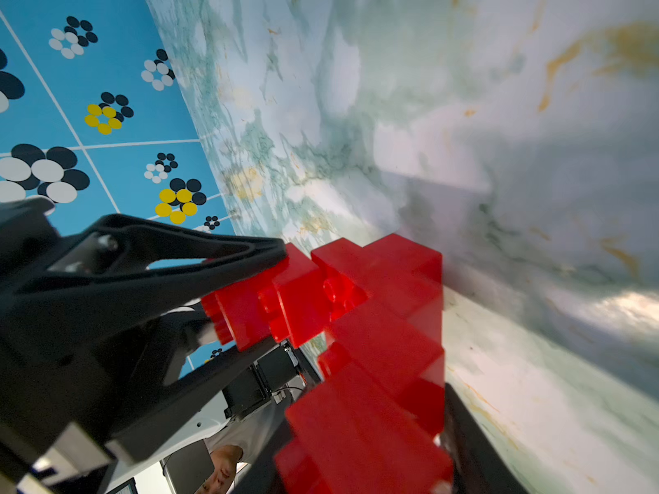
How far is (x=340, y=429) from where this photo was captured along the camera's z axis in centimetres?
6.2

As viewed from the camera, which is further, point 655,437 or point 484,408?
point 484,408

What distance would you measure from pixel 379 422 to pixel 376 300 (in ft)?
0.110

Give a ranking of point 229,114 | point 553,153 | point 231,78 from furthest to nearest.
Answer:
1. point 229,114
2. point 231,78
3. point 553,153

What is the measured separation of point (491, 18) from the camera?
0.062 m

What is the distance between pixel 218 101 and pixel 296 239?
17.5cm

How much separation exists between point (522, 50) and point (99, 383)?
6.78 inches

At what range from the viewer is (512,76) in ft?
0.205

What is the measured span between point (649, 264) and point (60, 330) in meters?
0.163

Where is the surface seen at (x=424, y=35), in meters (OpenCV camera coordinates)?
(0.029, -0.060, 0.079)

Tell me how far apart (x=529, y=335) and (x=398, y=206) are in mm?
67

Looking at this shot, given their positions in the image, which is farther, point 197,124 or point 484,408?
point 197,124

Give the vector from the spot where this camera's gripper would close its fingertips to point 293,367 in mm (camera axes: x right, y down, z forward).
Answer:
(-73, 149, 407)

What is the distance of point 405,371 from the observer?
0.068 m

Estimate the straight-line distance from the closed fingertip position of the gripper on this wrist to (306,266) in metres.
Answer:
0.053

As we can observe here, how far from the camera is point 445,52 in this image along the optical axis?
0.076 metres

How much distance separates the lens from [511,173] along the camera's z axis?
0.071 metres

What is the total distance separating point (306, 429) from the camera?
0.064m

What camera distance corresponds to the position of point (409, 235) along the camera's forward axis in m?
0.119

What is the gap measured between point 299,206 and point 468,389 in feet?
0.527

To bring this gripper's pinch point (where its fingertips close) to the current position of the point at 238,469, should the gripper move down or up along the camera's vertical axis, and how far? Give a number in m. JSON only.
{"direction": "down", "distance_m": 0.821}

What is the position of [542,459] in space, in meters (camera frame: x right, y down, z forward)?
(0.085, 0.079, 0.099)

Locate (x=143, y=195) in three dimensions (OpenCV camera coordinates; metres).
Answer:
(-0.361, -0.095, 0.605)

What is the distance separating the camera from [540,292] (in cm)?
7.6

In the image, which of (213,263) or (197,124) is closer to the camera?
(213,263)

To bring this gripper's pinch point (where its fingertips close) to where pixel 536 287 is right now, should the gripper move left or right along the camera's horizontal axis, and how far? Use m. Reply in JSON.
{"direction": "right", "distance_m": 0.048}

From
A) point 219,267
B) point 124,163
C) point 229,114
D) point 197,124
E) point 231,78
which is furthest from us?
point 124,163
